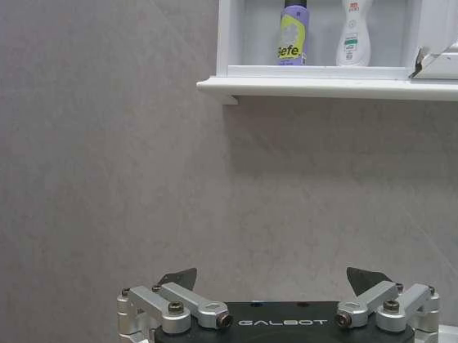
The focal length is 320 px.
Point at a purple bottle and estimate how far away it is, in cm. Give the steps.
Location: (293, 24)
Endpoints: (280, 31), (306, 33)
Span in pixels = √((306 - 280)² + (33 - 31)²) = 26 px
Actual span ≈ 3.8 cm
Distance = focal length · actual span / span in pixels = 320 · 3.8 / 26 = 46.8 cm
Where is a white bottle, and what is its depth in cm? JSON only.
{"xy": [353, 53], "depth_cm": 44.2}
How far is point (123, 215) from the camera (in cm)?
62.2
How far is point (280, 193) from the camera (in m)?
0.564
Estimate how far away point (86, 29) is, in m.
0.587
